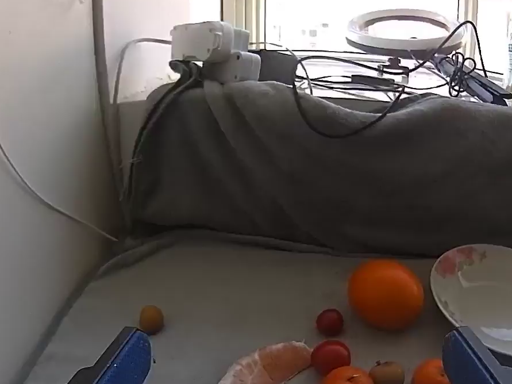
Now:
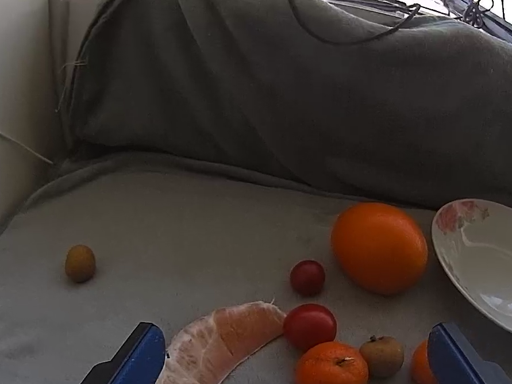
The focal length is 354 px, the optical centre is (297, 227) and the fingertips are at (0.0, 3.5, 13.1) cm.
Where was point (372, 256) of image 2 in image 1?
[379, 303]
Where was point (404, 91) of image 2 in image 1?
[398, 164]
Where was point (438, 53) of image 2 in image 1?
[422, 129]
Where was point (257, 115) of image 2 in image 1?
[282, 195]
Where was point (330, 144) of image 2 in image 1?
[344, 214]
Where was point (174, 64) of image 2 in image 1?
[212, 158]
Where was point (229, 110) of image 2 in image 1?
[259, 193]
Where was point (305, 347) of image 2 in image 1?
[327, 371]
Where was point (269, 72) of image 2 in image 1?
[287, 161]
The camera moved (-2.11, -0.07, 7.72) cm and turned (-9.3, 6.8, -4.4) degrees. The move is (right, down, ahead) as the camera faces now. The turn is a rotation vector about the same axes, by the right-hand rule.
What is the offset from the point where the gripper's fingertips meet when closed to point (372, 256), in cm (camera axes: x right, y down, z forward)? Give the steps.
Match in image 1: (379, 303)
Lens distortion: small
Without the rotation = (379, 303) rotated by (9.3, -6.8, 4.4) degrees = (331, 248)
Disparity in x = 331 - 372 = -41 px
Pixels from centre = 331 - 297 = 34 px
Depth = (focal length × move right - pixels from centre × move ahead) / disparity = (354 × (-2.11) - 34 × 7.72) / (-41) = (-746.94 - 262.48) / (-41) = -1009.42 / (-41) = 24.6 cm
Right of the camera = (x - centre x) × depth / focal length = (372 - 297) × 24.6 / 354 = 5.2 cm
Down from the camera = (y - centre y) × depth / focal length = (256 - 227) × 24.6 / 354 = 2.0 cm
From the fingertips = (right, down, depth) - fingertips = (5.2, 2.0, 24.6) - (0.0, 3.5, 13.1) = (5.2, -1.5, 11.5) cm
Between the fingers? no
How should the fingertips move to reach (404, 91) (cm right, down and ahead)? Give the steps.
Match in image 1: (398, 164)
Lens distortion: too large to triangulate
Depth ≈ 27.7 cm
Right of the camera ≈ 9.2 cm
Down from the camera ≈ -11.7 cm
From the fingertips = (right, down, depth) - fingertips = (9.2, -11.7, 27.7) - (0.0, 3.5, 13.1) = (9.2, -15.2, 14.6) cm
Between the fingers? no
